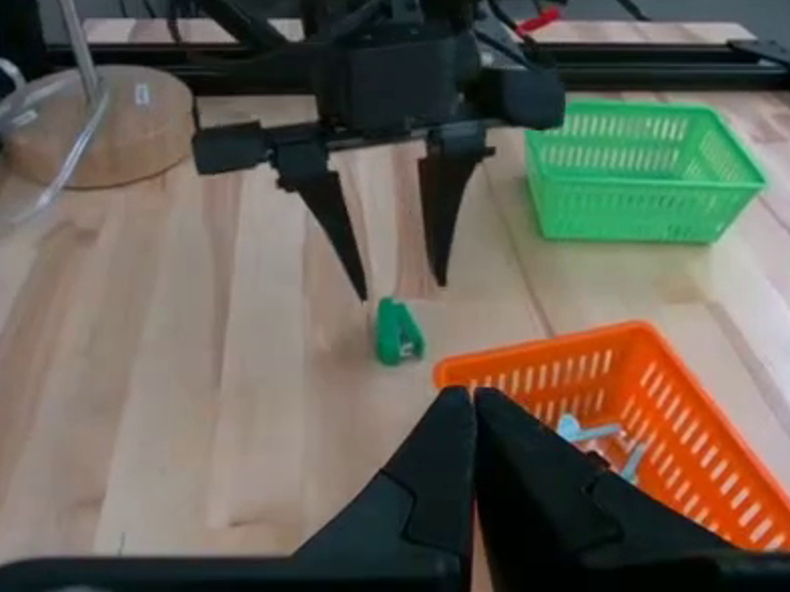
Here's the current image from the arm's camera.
Toward the orange bin at column 602, row 374, how far does the green bin at column 664, row 191 need to go in each camera direction: left/right, up/down, forward/back? No need to be exact.
Answer: 7cm left, 11cm down, 10cm back
Based on the photo, is the green bin at column 664, row 191 narrow enough to grip with fingers that open to 8.6cm? Write 1 for yes and 0 for no.
Answer: 0
